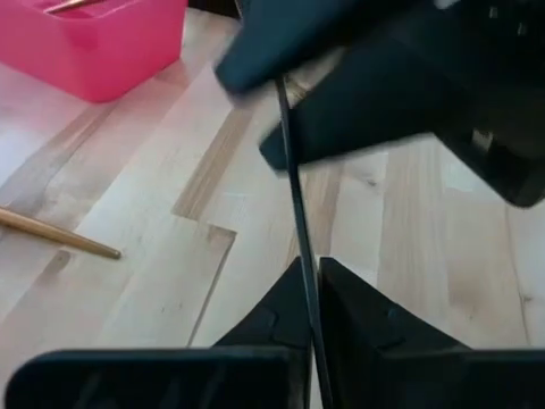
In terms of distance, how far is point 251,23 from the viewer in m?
0.067

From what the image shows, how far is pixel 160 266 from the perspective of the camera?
20.4 cm

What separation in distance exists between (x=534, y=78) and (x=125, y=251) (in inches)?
7.76

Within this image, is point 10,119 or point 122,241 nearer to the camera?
point 122,241

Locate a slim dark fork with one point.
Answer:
(296, 193)

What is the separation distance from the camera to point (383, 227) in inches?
9.51

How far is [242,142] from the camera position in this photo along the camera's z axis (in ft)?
0.919

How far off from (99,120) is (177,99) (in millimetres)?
63

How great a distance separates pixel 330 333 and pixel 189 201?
0.169 metres

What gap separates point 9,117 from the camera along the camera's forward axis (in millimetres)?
267

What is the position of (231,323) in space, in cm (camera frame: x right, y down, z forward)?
(-2.1, 6.1, 18.8)

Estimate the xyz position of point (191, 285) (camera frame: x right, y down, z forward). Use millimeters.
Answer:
(-43, 44, 198)

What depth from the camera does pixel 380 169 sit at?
279 mm

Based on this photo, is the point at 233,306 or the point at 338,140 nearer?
the point at 338,140

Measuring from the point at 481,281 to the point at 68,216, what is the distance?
9.96 inches

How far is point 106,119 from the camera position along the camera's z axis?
10.92 inches

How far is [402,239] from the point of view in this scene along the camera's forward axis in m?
0.238

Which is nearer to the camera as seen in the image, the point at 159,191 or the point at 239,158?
the point at 159,191
